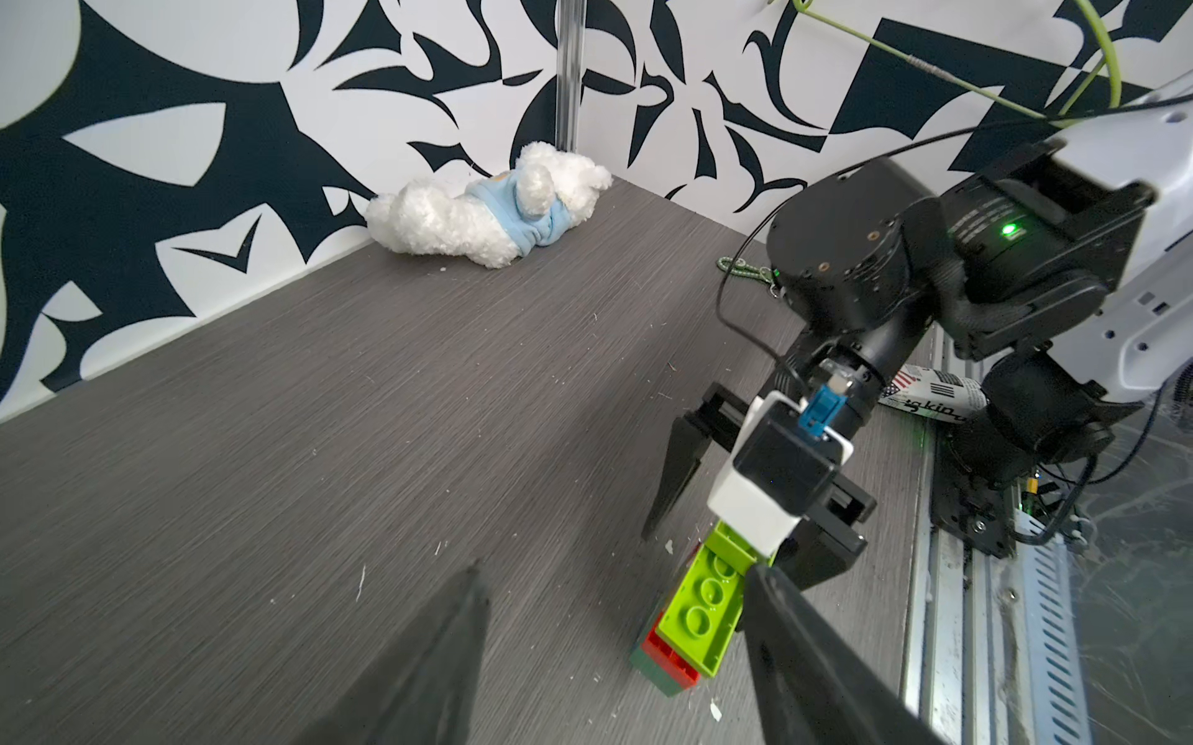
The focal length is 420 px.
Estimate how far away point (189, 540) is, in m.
0.314
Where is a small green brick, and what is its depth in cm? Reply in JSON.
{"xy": [698, 624], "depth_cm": 20.9}
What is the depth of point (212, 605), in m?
0.290
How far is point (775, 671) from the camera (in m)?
0.073
